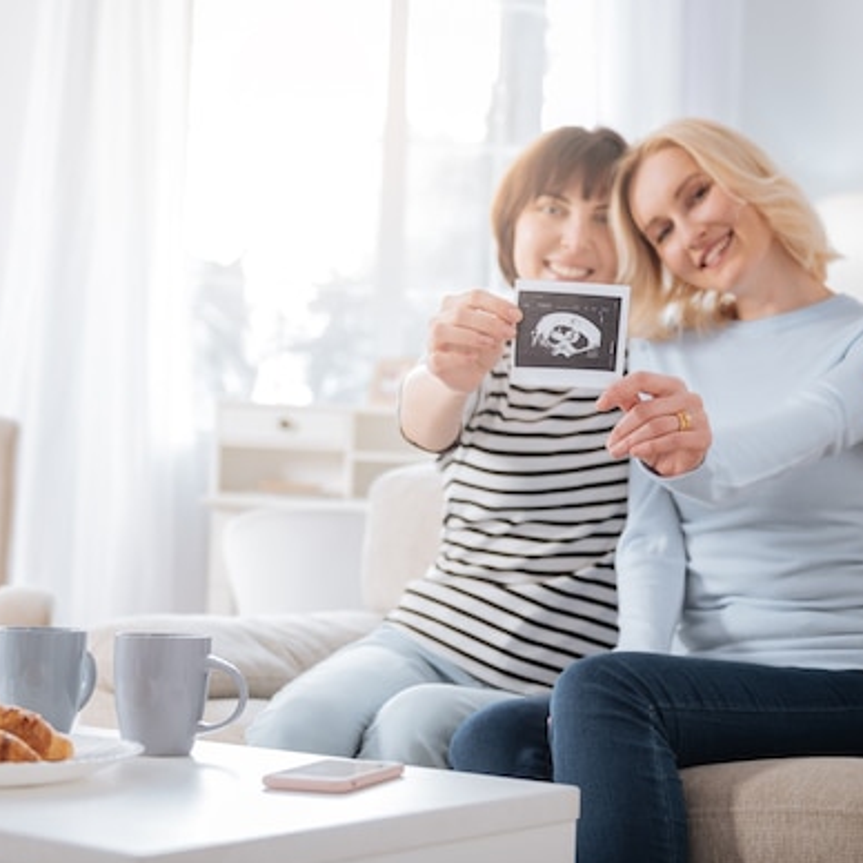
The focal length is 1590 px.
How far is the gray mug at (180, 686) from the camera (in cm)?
126.2
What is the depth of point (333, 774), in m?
1.109
